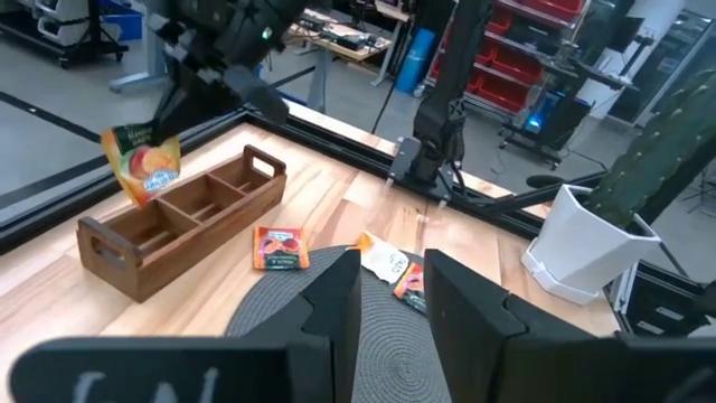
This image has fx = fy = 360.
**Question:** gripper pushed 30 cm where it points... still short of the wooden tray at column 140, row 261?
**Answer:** No.

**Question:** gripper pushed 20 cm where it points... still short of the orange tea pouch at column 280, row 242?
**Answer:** Yes.

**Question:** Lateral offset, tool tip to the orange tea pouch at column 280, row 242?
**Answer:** From here, 12 cm to the left.

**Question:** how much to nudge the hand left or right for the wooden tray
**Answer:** For the wooden tray: 21 cm to the left.

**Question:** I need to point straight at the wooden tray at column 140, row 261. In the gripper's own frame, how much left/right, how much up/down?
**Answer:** The gripper should go 21 cm to the left and 10 cm down.

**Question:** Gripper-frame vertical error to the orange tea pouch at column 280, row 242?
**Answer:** It's 15 cm down.

